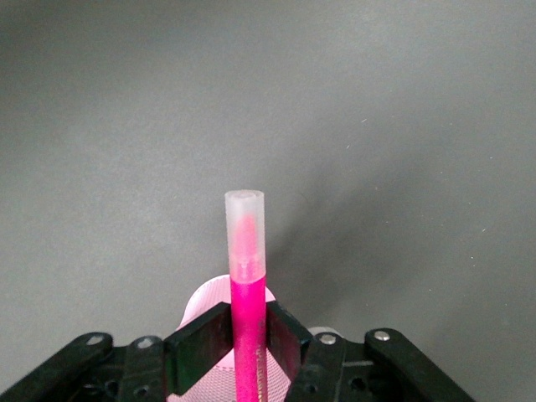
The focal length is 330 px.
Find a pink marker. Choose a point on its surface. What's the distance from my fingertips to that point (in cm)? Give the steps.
Where the fingertips would meet: pixel (250, 327), depth: about 16.4 cm
Pink marker: pixel (244, 204), depth: about 12.5 cm
Ahead = object depth - fingertip depth = 12.5 - 16.4 = -3.9 cm
Right of the fingertips: about 0.0 cm
Down from the fingertips: about -6.2 cm
Total distance = sqrt(ahead^2 + right^2 + down^2) = sqrt((-3.9)^2 + 0.0^2 + (-6.2)^2) = 7.3 cm
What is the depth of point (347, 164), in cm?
28.0
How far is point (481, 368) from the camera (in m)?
0.298
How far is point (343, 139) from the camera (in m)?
0.279
